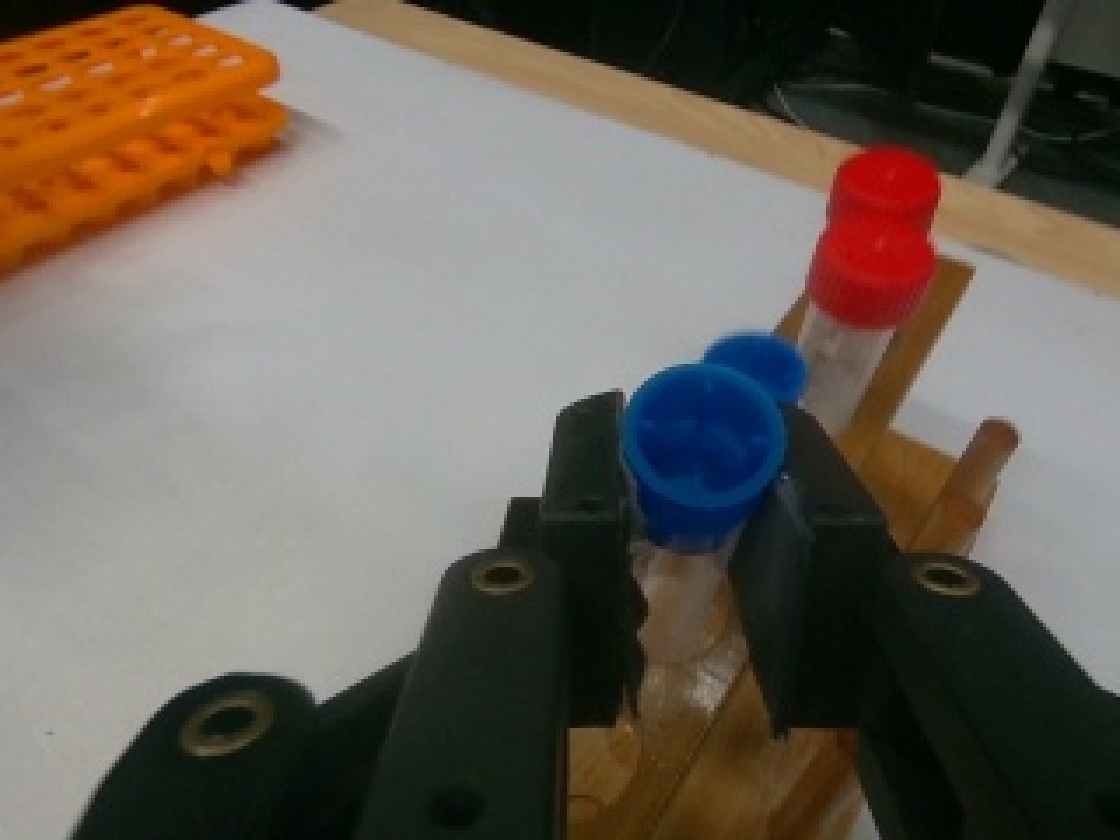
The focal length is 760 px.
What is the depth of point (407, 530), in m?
0.25
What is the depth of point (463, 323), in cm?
31.8
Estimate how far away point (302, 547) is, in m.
0.24
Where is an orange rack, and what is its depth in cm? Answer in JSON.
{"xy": [36, 134], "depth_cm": 32.9}
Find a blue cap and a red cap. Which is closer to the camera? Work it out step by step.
Blue cap: pixel (701, 428), depth ≈ 9.2 cm
Red cap: pixel (869, 271), depth ≈ 12.9 cm
Compare the depths: 9.2 < 12.9
Closer to the camera: blue cap
